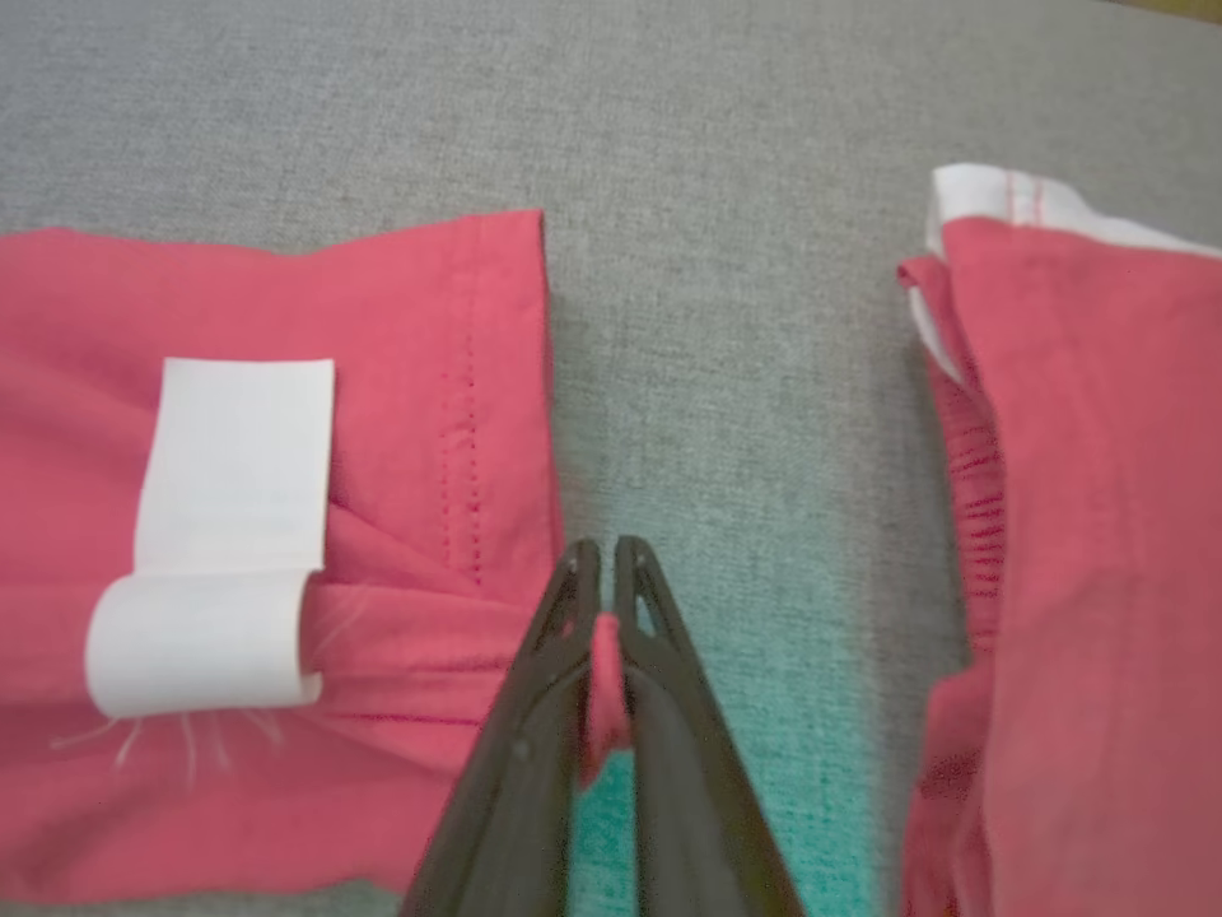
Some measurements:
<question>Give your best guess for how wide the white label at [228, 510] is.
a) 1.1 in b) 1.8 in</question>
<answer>a</answer>
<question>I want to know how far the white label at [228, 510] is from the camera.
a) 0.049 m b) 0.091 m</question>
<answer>b</answer>
